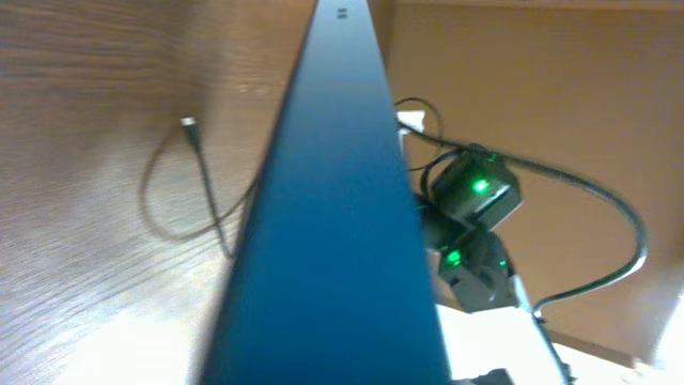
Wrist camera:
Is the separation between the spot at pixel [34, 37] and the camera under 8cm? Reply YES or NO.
NO
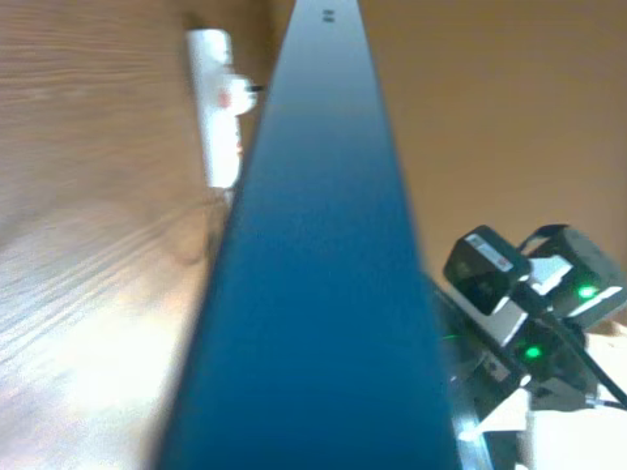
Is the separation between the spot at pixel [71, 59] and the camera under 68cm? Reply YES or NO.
YES
